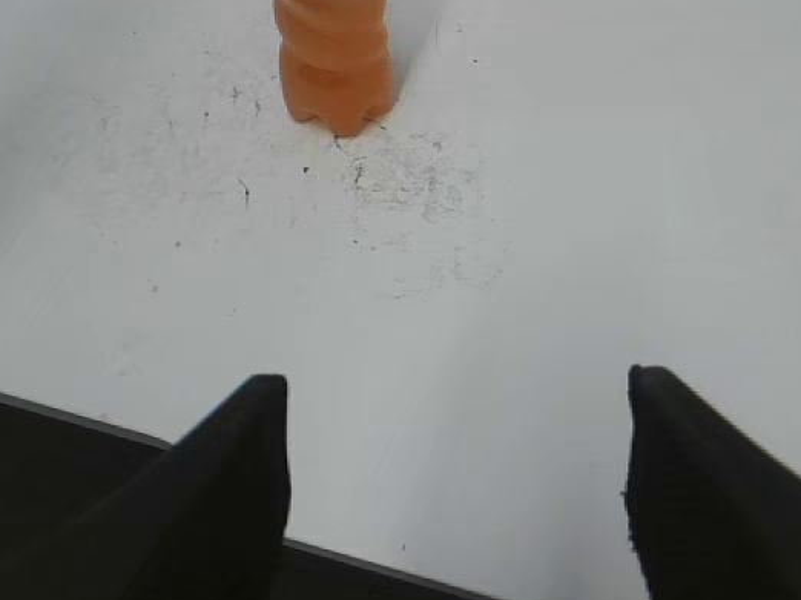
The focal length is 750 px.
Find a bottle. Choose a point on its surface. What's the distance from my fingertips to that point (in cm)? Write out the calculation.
Where the fingertips would meet: at (463, 431), depth ≈ 12.1 cm
Bottle: at (335, 60), depth ≈ 35.8 cm
Ahead = object depth - fingertip depth = 35.8 - 12.1 = 23.7 cm
Right of the fingertips ≈ -6.3 cm
Down from the fingertips ≈ -12.6 cm
Distance = √(ahead² + right² + down²) = √(23.7² + (-6.3)² + (-12.6)²) = 27.6 cm
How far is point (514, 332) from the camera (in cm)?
36.6
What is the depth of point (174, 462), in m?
0.090
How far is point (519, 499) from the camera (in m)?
0.323
